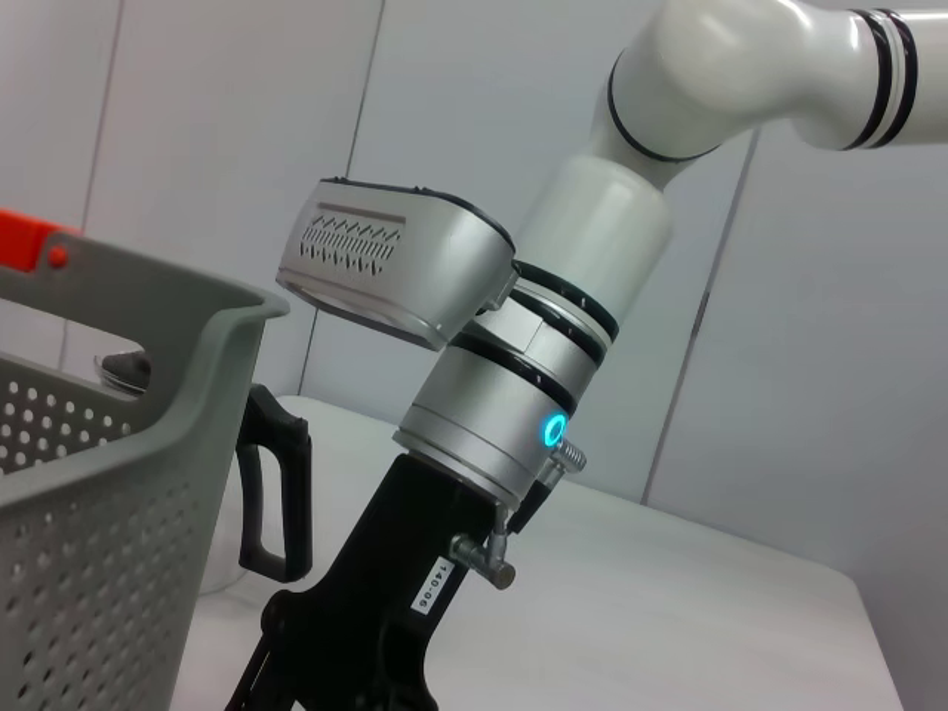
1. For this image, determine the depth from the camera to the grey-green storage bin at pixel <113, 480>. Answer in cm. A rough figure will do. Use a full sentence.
Seen from the camera, the grey-green storage bin at pixel <113, 480> lies at a depth of 26 centimeters.
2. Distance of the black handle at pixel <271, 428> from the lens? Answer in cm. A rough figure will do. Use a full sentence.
The camera sees the black handle at pixel <271, 428> at a depth of 49 centimeters.
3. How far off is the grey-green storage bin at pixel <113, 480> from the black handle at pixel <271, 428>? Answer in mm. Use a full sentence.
The estimated distance from the grey-green storage bin at pixel <113, 480> to the black handle at pixel <271, 428> is 224 millimeters.
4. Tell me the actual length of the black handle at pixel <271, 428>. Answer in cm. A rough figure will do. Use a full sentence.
End to end, the black handle at pixel <271, 428> spans about 10 centimeters.
